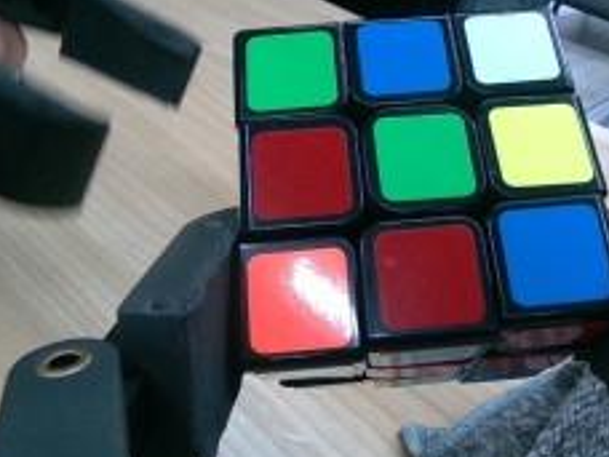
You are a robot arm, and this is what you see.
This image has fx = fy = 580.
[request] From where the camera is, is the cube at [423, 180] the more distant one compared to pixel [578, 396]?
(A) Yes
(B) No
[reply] B
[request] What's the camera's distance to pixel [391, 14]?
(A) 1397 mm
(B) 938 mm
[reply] A
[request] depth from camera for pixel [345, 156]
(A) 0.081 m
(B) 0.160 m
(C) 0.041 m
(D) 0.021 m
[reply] A
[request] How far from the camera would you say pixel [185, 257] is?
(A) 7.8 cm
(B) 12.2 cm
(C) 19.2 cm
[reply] A
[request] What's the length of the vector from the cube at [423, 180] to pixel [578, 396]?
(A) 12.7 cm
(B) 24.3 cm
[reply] A
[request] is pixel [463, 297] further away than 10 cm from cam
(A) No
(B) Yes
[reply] A
